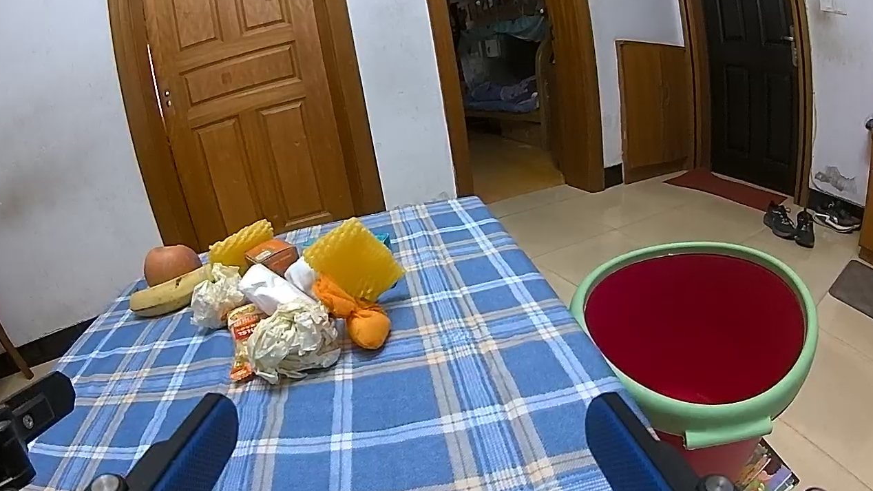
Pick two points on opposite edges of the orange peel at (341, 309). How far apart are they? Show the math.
True size: about 6.4 cm
Edges: (312, 292), (387, 337)
Size in pixels = sqrt((387 - 312)^2 + (337 - 292)^2) = 87 px
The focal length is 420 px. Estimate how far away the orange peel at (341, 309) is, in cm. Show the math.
Depth = focal length * true size / size in pixels = 420 * 6.4 / 87 = 30.9 cm
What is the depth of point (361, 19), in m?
1.519
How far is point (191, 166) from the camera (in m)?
1.719
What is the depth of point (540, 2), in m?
3.123
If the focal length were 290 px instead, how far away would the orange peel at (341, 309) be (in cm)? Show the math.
Depth = focal length * true size / size in pixels = 290 * 6.4 / 87 = 21.3 cm
